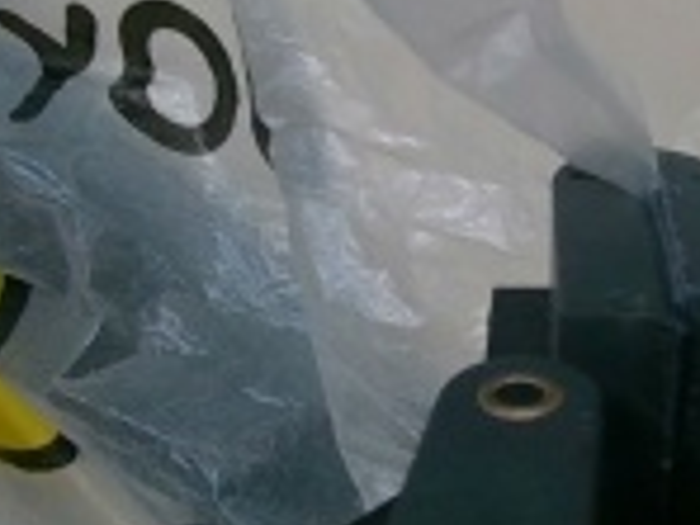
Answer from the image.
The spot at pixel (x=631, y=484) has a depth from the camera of 0.079 m.
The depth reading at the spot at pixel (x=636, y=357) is 0.077 m.
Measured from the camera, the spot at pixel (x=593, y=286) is 0.081 m away.
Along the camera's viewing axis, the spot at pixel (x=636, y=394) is 0.077 m out.
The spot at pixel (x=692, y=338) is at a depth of 0.074 m.
